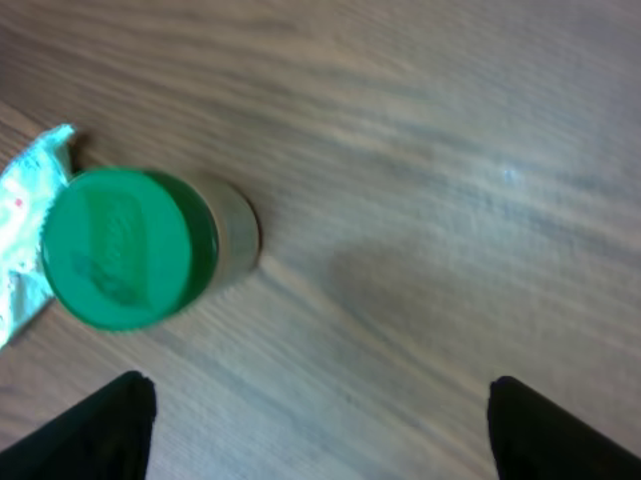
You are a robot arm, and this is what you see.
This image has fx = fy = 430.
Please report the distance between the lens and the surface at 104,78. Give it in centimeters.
25.8 cm.
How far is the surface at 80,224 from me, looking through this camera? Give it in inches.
6.7 in.
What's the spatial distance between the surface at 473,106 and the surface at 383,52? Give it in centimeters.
5.5 cm.
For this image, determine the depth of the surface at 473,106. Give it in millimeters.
221 mm.
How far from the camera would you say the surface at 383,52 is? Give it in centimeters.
22.7 cm.
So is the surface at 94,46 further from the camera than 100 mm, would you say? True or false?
True.
